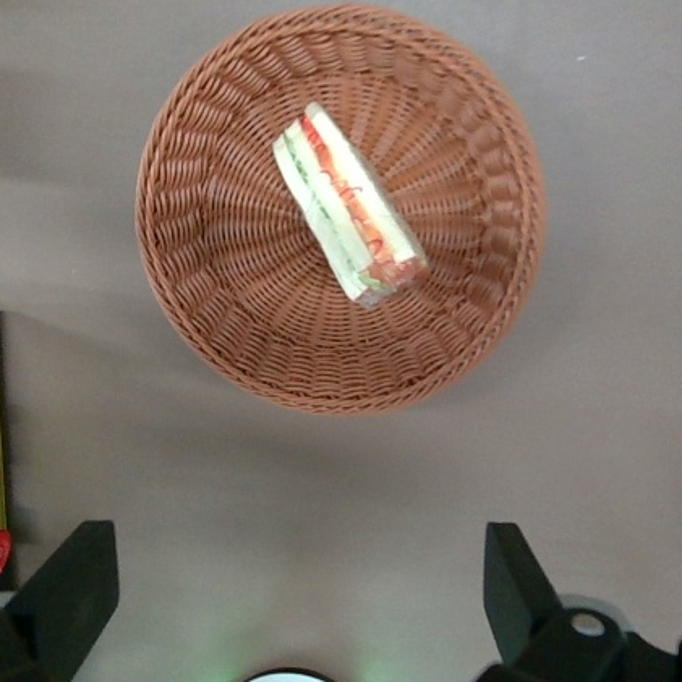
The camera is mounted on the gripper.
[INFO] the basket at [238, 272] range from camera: 51 cm
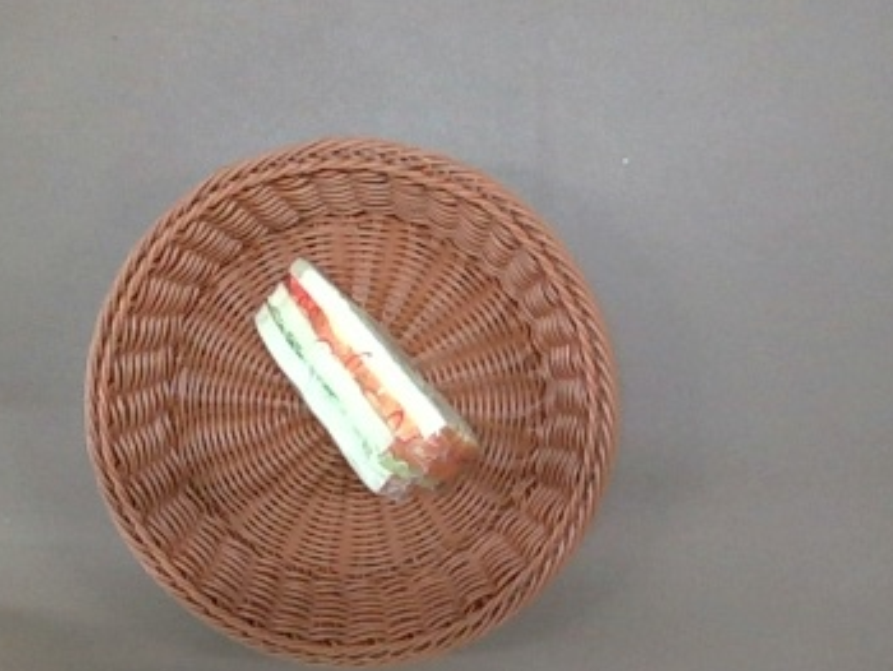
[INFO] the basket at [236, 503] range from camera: 60 cm
